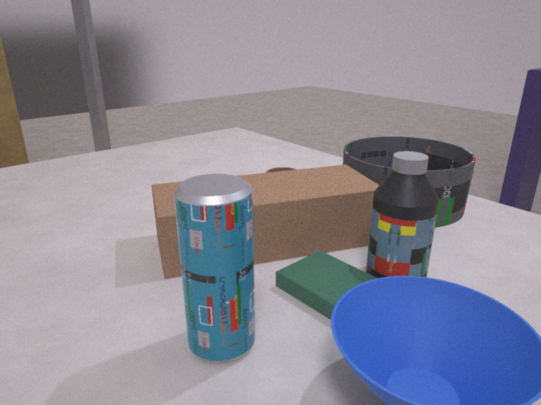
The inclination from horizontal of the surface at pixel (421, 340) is 50 deg.
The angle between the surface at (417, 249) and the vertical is 0 deg.
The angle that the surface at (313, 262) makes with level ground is 0 deg.
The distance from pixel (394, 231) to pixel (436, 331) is 10cm.
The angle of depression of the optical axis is 23 deg.
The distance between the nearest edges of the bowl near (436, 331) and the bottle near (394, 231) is 6cm.
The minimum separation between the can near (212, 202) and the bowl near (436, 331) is 6cm.
